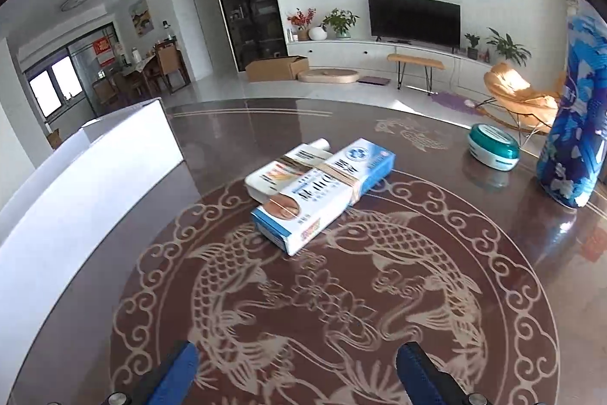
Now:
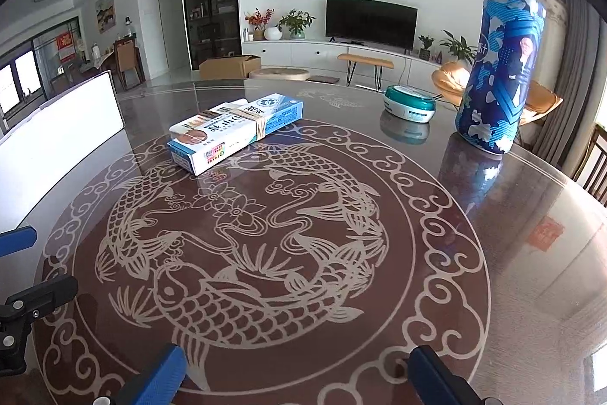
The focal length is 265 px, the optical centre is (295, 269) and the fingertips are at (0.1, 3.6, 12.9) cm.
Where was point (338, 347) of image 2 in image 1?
out of view
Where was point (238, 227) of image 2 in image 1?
[350, 338]
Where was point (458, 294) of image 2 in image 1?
[533, 402]
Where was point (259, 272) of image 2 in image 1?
[375, 394]
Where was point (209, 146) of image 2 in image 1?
[305, 225]
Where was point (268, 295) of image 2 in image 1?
out of view
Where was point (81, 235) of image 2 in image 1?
[160, 317]
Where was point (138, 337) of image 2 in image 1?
out of view
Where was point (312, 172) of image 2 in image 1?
[417, 259]
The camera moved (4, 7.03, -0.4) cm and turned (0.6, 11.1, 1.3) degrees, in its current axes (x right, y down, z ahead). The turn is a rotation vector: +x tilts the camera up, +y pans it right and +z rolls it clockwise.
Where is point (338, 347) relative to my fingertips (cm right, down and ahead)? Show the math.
Same point in image 1: out of view, so can't triangulate
Depth ~ 11.8 cm
Right of the camera ~ 2.0 cm
Down from the camera ~ 3.6 cm
From the fingertips = (right, down, depth) - fingertips = (2.0, 3.6, 11.8) - (0.1, 3.6, 12.9) = (1.9, 0.0, -1.1) cm
Between the fingers? yes
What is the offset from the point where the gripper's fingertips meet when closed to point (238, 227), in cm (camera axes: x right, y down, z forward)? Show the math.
Same point in image 1: (350, 338)
Lens distortion: small
Without the rotation = (350, 338) rotated by (-0.6, -11.1, -1.3) degrees = (300, 339)
Shift in y = 339 - 227 = 112 px
Pixels from centre = 339 - 269 = 70 px
Depth = (focal length * move down - pixels from centre * move ahead) / shift = (265 * 7.03 - 70 * (-0.4)) / 112 = (1862.95 - (-28)) / 112 = 1890.95 / 112 = 16.9 cm
Right of the camera = (x - centre x) * depth / focal length = (238 - 295) * 16.9 / 265 = -3.6 cm
Down from the camera = (y - centre y) * depth / focal length = (227 - 269) * 16.9 / 265 = -2.7 cm
From the fingertips = (right, down, depth) - fingertips = (-3.6, -2.7, 16.9) - (0.1, 3.6, 12.9) = (-3.7, -6.3, 4.0) cm
Between the fingers? no
